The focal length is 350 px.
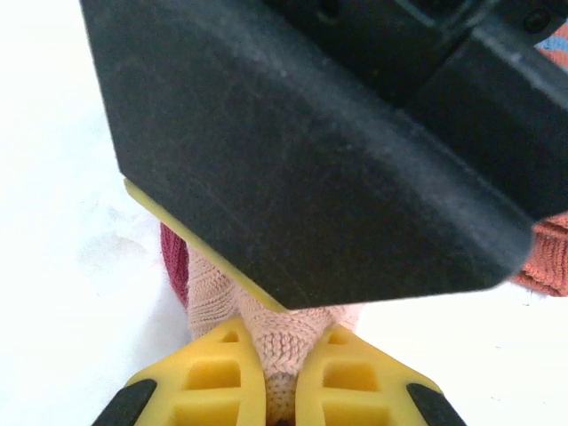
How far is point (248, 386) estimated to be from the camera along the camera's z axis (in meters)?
0.06

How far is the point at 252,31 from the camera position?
0.112ft

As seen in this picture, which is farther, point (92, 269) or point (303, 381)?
point (92, 269)

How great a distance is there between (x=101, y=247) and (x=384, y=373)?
0.352ft

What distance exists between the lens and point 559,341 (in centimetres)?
13.4

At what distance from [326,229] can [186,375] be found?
0.04 metres

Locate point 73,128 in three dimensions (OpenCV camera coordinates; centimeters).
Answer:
(-8.8, -3.5, 14.3)

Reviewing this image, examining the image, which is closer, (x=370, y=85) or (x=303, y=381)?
(x=370, y=85)

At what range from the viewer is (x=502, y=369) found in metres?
0.13

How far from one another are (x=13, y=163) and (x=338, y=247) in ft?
0.48

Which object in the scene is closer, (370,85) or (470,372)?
(370,85)

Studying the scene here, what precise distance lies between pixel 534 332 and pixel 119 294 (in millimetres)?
156

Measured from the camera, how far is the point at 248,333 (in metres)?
0.08

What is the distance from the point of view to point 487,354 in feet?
0.42

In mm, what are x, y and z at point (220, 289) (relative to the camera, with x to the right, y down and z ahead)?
(-17, 20, 92)

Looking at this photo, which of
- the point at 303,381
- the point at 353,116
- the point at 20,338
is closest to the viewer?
the point at 353,116

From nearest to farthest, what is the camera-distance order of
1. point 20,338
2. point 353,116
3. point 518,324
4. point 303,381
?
point 353,116 → point 303,381 → point 20,338 → point 518,324

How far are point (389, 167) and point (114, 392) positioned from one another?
4.66 inches

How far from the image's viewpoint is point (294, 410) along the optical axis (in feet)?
0.20

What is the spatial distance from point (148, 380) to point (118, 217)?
0.277 feet

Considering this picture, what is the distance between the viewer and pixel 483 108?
3.3cm

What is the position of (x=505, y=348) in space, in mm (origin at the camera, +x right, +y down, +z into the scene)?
(83, 51, 131)

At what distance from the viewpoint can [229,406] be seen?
58 mm
